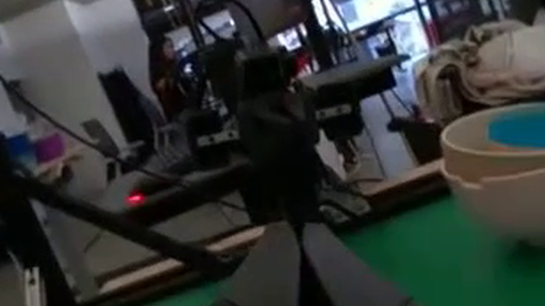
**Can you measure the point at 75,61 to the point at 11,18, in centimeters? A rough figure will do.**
It's about 58 centimeters.

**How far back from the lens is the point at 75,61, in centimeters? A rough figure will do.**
Maybe 428 centimeters.

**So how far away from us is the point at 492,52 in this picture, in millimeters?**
2164 millimeters or so.

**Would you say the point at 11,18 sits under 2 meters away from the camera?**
Nope

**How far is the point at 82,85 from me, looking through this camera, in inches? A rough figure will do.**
About 169 inches.

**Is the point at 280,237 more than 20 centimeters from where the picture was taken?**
Nope

